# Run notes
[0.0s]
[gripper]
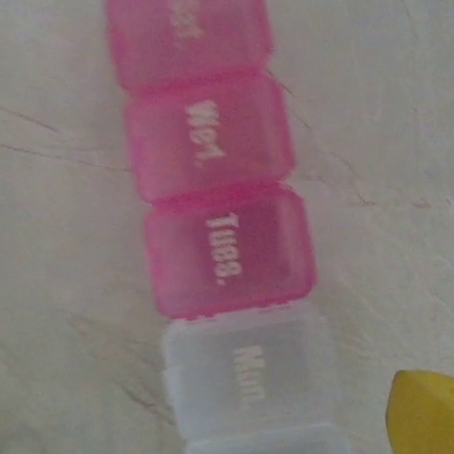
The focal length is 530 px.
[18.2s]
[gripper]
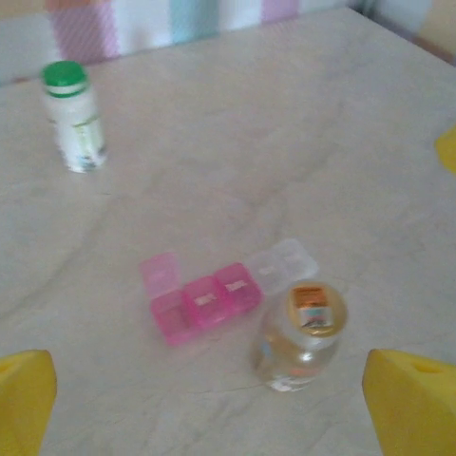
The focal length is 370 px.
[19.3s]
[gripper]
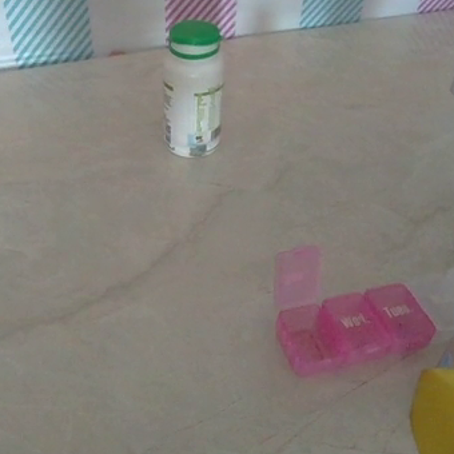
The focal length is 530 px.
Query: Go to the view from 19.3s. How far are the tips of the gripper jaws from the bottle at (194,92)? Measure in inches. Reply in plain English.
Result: Approximately 13.5 inches.
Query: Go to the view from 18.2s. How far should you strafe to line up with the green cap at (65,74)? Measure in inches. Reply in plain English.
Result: 5.1 inches to the left.
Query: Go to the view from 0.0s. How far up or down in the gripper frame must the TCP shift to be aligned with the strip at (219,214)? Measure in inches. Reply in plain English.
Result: Offset is 0.5 inches up.
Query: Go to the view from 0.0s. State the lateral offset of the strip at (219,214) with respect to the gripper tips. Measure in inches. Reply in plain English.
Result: 0.4 inches to the right or so.
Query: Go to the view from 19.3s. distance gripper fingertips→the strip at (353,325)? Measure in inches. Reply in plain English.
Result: The fingertips are 9.2 inches from the strip at (353,325).
